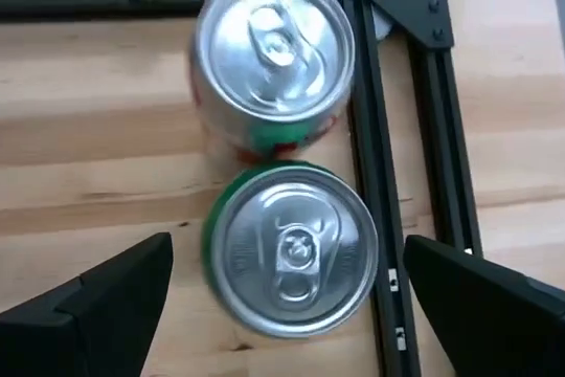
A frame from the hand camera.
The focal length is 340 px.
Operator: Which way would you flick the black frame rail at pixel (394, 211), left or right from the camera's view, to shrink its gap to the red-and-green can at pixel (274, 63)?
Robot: left
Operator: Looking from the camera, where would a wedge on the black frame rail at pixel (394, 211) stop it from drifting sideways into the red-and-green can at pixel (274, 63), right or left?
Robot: left
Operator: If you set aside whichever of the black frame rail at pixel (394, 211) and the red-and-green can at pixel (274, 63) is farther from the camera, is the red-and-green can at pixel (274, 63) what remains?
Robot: yes
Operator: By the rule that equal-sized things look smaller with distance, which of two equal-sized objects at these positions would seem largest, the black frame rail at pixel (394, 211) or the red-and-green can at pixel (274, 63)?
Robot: the red-and-green can
